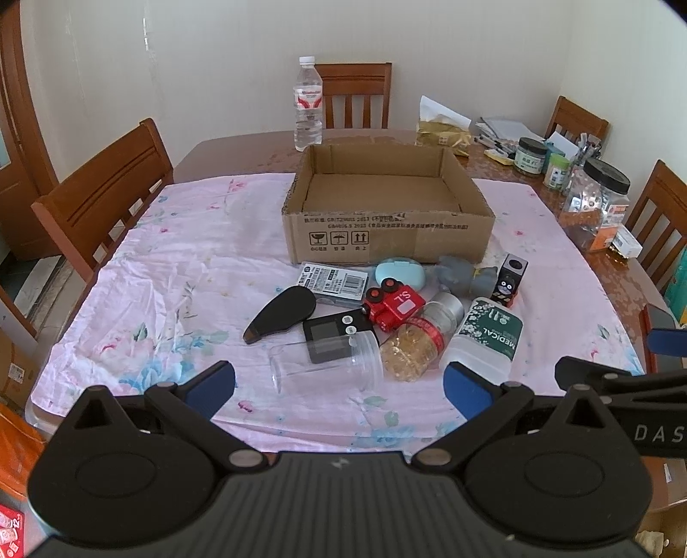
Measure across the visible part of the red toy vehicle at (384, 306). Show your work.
Physical size ~ 5.3 cm
Opposite edges: (369, 320), (408, 286)
Size in pixels = sqrt((408 - 369)**2 + (320 - 286)**2) = 52 px
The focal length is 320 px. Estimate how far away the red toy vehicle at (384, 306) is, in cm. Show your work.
Distance = focal length * physical size / size in pixels = 320 * 5.3 / 52 = 32.6 cm
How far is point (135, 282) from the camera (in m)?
0.37
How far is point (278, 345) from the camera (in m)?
0.31
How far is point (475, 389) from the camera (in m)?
0.11
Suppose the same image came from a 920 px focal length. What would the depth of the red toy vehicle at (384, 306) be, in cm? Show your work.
Distance = focal length * physical size / size in pixels = 920 * 5.3 / 52 = 93.8 cm
